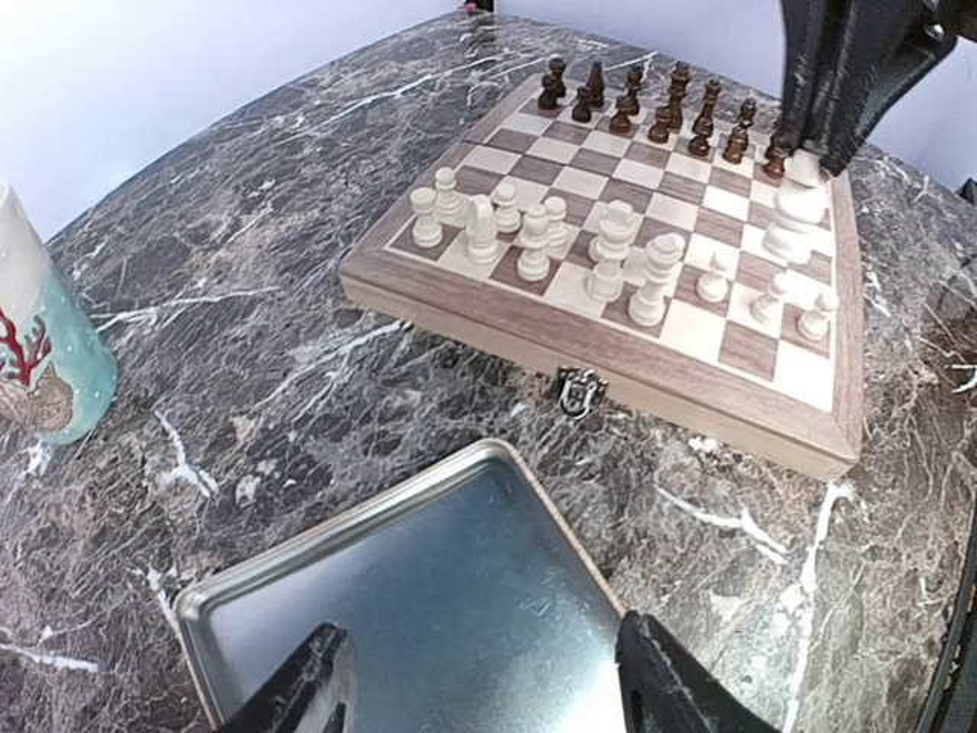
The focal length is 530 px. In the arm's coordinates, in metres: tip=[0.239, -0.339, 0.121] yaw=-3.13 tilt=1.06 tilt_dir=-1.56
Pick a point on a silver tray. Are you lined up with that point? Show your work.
Silver tray: pixel (480, 614)
Spot straight below the gripper: (490, 676)
Error right in the picture ≈ -0.004 m
Error up in the picture ≈ 0.025 m
Picture right, in the arm's axes = (cos(yaw), sin(yaw)) = (cos(-3.13), sin(-3.13)) = (-1.000, -0.012)
Picture up, in the arm's axes = (-sin(yaw), cos(yaw)) = (0.012, -1.000)
Move = error right × picture right + error up × picture up = -0.004 × (-1.000, -0.012) + 0.025 × (0.012, -1.000) = (0.004, -0.025) m
Goal = tip + move = (0.239, -0.339) + (0.004, -0.025) = (0.243, -0.364) m
Distance to move = √(0.004² + (-0.025)²) = 0.025 m
Lined up (within 0.02 m)? 0.025 ≥ 0.02, so no
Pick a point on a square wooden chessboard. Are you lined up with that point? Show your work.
Square wooden chessboard: pixel (730, 377)
Spot straight below the gripper: (490, 676)
Error right in the picture ≈ 0.115 m
Error up in the picture ≈ 0.119 m
Picture right, in the arm's axes = (cos(yaw), sin(yaw)) = (cos(-3.13), sin(-3.13)) = (-1.000, -0.012)
Picture up, in the arm's axes = (-sin(yaw), cos(yaw)) = (0.012, -1.000)
Move = error right × picture right + error up × picture up = 0.115 × (-1.000, -0.012) + 0.119 × (0.012, -1.000) = (-0.114, -0.120) m
Goal = tip + move = (0.239, -0.339) + (-0.114, -0.120) = (0.125, -0.459) m
Distance to move = √((-0.114)² + (-0.120)²) = 0.166 m
Lined up (within 0.02 m)? 0.166 ≥ 0.02, so no
